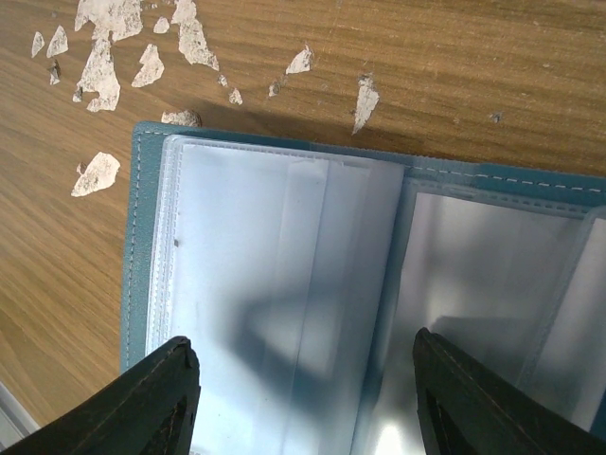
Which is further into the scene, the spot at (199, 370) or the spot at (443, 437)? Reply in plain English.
Of the two, the spot at (199, 370) and the spot at (443, 437), the farther is the spot at (199, 370).

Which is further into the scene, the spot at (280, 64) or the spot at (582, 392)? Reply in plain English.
Of the two, the spot at (280, 64) and the spot at (582, 392), the farther is the spot at (280, 64).

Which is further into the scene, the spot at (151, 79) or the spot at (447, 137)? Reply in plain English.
Of the two, the spot at (151, 79) and the spot at (447, 137), the farther is the spot at (151, 79).

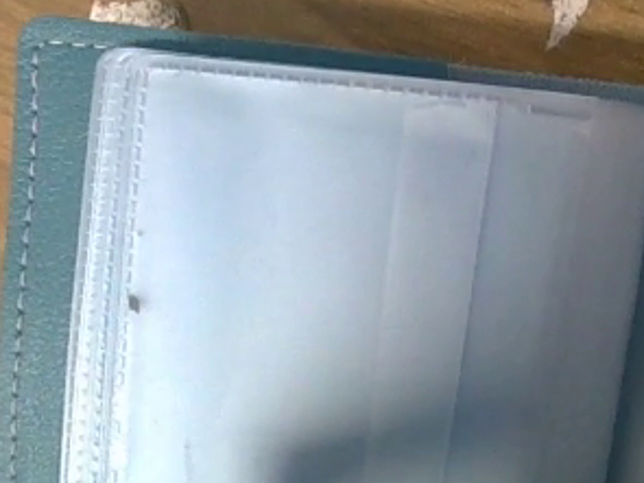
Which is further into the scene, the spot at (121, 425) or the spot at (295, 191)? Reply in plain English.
Of the two, the spot at (121, 425) and the spot at (295, 191), the farther is the spot at (121, 425).

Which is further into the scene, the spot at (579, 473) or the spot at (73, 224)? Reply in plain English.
Of the two, the spot at (579, 473) and the spot at (73, 224), the farther is the spot at (73, 224).

